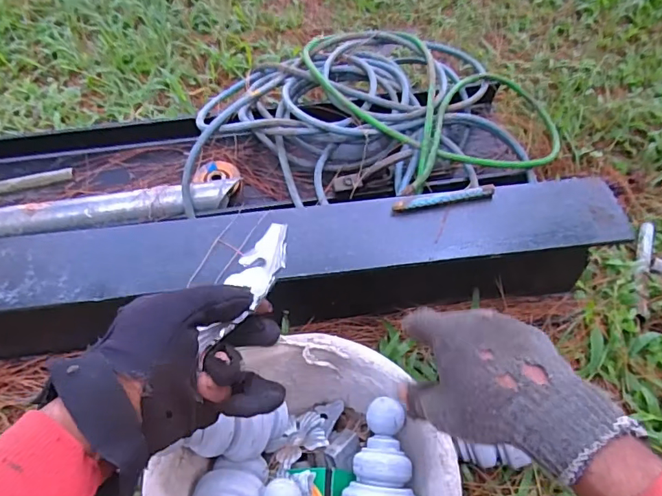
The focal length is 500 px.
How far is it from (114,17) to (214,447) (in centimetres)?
104.9

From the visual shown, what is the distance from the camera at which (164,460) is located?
0.468 m

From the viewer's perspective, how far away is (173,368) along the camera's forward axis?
311 millimetres

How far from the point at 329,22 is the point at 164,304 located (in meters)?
1.054

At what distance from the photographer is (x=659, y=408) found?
0.625 metres

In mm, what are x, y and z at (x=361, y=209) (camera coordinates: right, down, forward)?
(36, -46, 591)

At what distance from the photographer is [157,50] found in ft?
3.531

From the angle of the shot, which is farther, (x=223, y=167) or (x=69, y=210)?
(x=223, y=167)

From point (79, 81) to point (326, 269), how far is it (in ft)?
2.691

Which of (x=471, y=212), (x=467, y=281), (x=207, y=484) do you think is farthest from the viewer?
(x=467, y=281)

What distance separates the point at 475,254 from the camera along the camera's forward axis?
1.795ft

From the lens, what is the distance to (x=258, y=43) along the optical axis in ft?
3.721

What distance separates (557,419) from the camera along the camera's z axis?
0.962 feet

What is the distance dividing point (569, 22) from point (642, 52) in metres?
0.177

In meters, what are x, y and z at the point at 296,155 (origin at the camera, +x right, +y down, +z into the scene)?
(-0.058, -0.154, 0.823)

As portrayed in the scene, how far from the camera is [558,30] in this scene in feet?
3.784

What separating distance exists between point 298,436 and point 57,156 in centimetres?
63.0

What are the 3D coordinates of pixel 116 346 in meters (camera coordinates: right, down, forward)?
(-0.133, 0.061, 0.308)

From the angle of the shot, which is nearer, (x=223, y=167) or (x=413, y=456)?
(x=413, y=456)

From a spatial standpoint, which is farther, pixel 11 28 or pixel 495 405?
pixel 11 28

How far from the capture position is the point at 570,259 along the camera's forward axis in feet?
2.189

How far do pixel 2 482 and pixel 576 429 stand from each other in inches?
12.08

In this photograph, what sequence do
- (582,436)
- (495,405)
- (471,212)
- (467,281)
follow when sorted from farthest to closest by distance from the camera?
1. (467,281)
2. (471,212)
3. (495,405)
4. (582,436)
